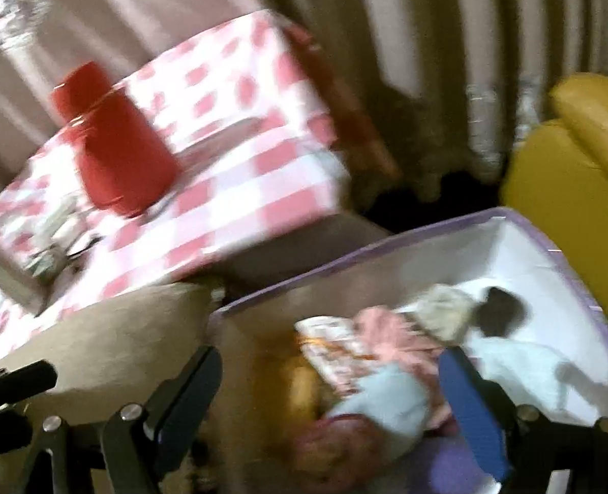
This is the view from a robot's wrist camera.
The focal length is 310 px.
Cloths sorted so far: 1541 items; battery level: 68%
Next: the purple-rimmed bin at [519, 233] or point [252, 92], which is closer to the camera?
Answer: The purple-rimmed bin at [519, 233] is nearer.
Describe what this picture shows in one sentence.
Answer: A gripper is held above a bin of crumpled cloths, beside a table with a red object on its cloth and in front of some curtains.
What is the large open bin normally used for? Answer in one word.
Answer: Storage
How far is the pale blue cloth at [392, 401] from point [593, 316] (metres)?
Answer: 0.183 m
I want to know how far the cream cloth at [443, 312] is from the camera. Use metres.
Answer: Looks like 0.303 m.
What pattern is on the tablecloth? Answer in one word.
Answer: Checked
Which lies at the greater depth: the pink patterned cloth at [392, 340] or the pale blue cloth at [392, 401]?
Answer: The pink patterned cloth is deeper.
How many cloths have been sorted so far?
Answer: So far, 1541 cloths have been sorted.
